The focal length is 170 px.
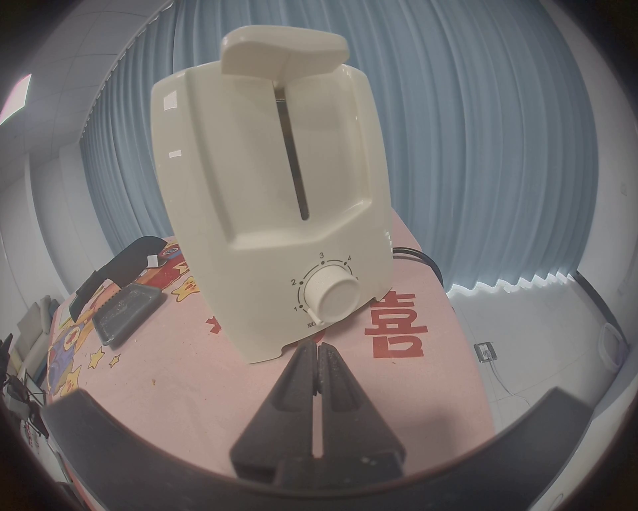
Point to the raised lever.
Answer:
[284,53]

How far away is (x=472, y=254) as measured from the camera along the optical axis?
0.855 m

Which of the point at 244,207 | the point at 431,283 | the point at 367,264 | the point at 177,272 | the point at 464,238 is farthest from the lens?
the point at 464,238

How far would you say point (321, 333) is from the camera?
0.375 feet

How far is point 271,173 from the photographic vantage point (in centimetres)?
6.9

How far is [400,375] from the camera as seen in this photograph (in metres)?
0.080

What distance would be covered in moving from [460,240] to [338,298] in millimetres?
1118

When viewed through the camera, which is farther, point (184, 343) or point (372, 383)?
point (184, 343)

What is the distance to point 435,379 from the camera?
0.071 metres

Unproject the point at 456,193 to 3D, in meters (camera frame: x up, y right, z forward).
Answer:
(0.327, 0.728, 0.735)

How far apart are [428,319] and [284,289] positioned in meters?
0.102

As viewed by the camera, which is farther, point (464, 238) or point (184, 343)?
point (464, 238)

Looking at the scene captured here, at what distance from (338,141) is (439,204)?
38.32 inches

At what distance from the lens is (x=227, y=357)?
0.105m

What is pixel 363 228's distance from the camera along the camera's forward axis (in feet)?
0.318

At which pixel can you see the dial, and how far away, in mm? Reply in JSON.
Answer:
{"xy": [329, 296], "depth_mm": 83}

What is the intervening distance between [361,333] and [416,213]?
3.031 ft

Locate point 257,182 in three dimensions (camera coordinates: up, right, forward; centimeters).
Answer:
(3.1, -2.6, 6.8)

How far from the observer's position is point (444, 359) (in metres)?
0.080
